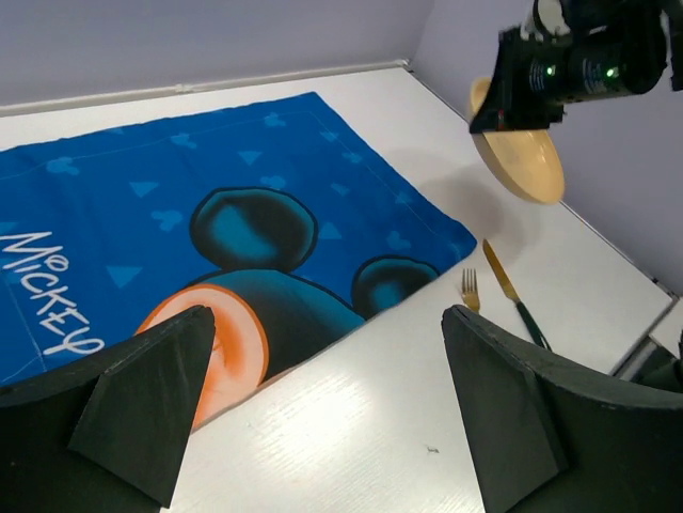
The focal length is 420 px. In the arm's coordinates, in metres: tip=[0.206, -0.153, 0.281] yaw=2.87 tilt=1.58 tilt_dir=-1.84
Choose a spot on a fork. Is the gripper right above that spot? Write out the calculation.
Fork: pixel (471, 291)
Where the gripper would land: (257, 482)
Error right in the picture ≈ 0.253 m
Error up in the picture ≈ 0.244 m
Picture right, in the arm's axes = (cos(yaw), sin(yaw)) = (cos(2.87), sin(2.87)) = (-0.963, 0.268)
Picture up, in the arm's axes = (-sin(yaw), cos(yaw)) = (-0.268, -0.963)
Move = error right · picture right + error up · picture up = 0.253 · (-0.963, 0.268) + 0.244 · (-0.268, -0.963) = (-0.309, -0.167) m
New position = tip + move = (0.206, -0.153) + (-0.309, -0.167) = (-0.103, -0.320) m
Length of the move = √((-0.309)² + (-0.167)²) = 0.351 m
Lined up (within 0.02 m)? 0.351 ≥ 0.02, so no
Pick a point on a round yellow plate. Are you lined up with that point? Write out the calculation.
Round yellow plate: pixel (523, 159)
Where the gripper would land: (257, 482)
Error right in the picture ≈ 0.267 m
Error up in the picture ≈ 0.339 m
Picture right, in the arm's axes = (cos(yaw), sin(yaw)) = (cos(2.87), sin(2.87)) = (-0.963, 0.268)
Picture up, in the arm's axes = (-sin(yaw), cos(yaw)) = (-0.268, -0.963)
Move = error right · picture right + error up · picture up = 0.267 · (-0.963, 0.268) + 0.339 · (-0.268, -0.963) = (-0.348, -0.255) m
New position = tip + move = (0.206, -0.153) + (-0.348, -0.255) = (-0.142, -0.408) m
Length of the move = √((-0.348)² + (-0.255)²) = 0.431 m
Lined up (within 0.02 m)? 0.431 ≥ 0.02, so no
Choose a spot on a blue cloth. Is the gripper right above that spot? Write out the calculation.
Blue cloth: pixel (122, 216)
Where the gripper would land: (257, 482)
Error right in the picture ≈ -0.190 m
Error up in the picture ≈ 0.268 m
Picture right, in the arm's axes = (cos(yaw), sin(yaw)) = (cos(2.87), sin(2.87)) = (-0.963, 0.268)
Picture up, in the arm's axes = (-sin(yaw), cos(yaw)) = (-0.268, -0.963)
Move = error right · picture right + error up · picture up = -0.190 · (-0.963, 0.268) + 0.268 · (-0.268, -0.963) = (0.111, -0.309) m
New position = tip + move = (0.206, -0.153) + (0.111, -0.309) = (0.317, -0.462) m
Length of the move = √(0.111² + (-0.309)²) = 0.328 m
Lined up (within 0.02 m)? 0.328 ≥ 0.02, so no
